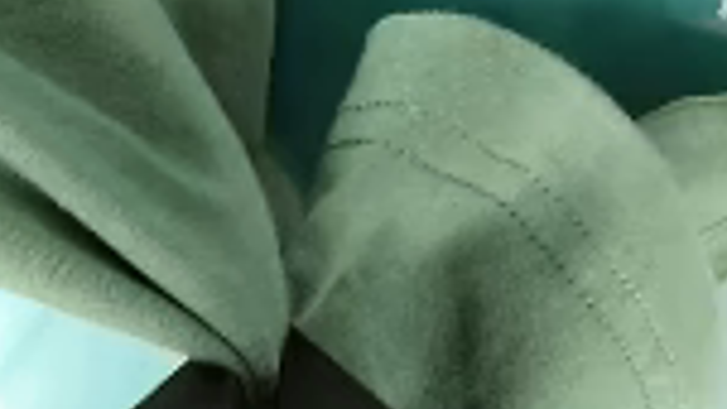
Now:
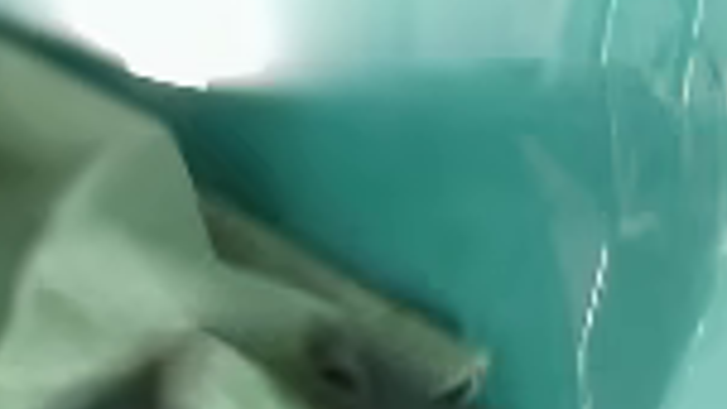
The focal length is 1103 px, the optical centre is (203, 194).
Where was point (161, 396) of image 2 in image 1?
on the gripper
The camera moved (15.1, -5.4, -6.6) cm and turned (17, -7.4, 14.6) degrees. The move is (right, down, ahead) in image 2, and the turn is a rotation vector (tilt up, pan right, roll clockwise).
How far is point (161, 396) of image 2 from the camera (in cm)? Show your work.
Same point in image 1: it moves with the camera, so can't triangulate
Depth ≈ 14.0 cm
